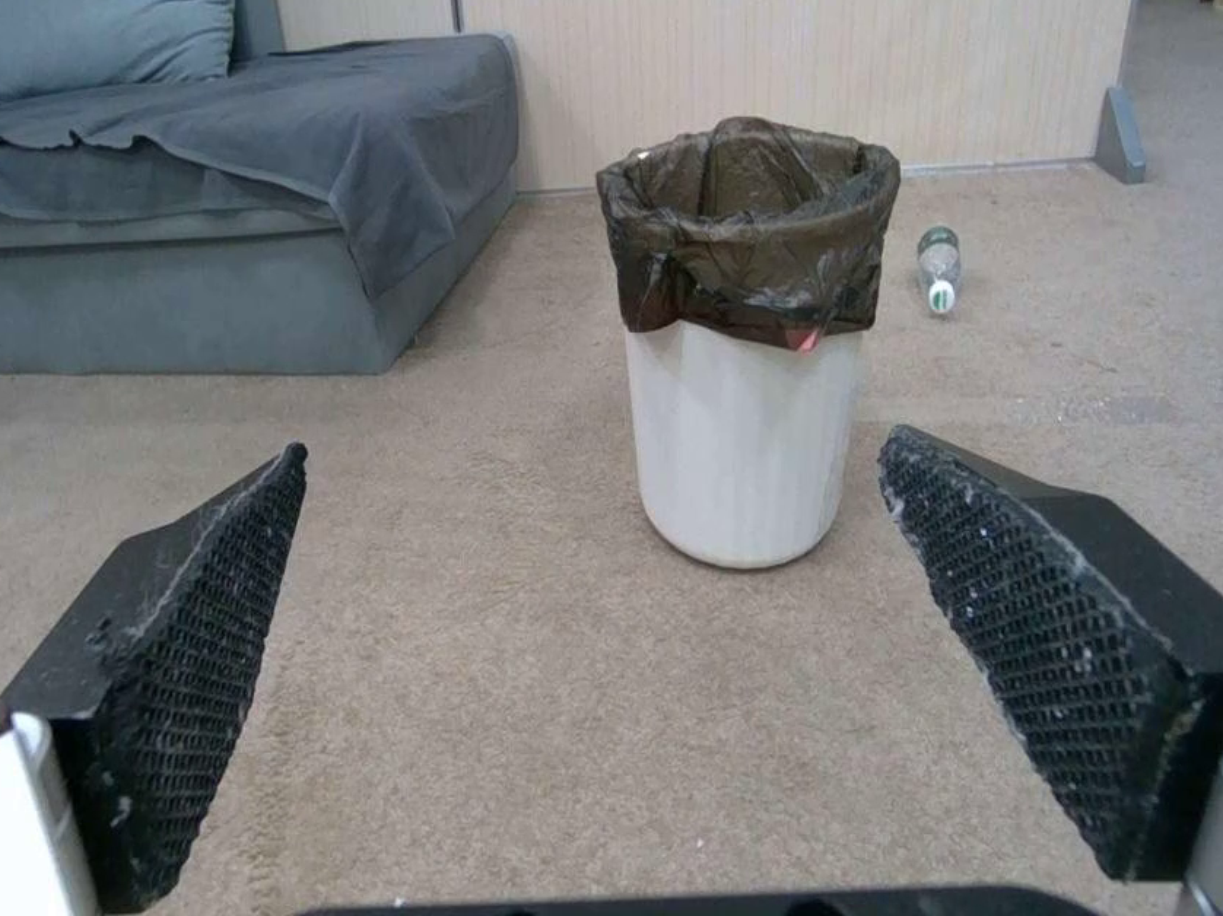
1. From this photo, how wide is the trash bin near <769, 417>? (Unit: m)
Approximately 0.180 m
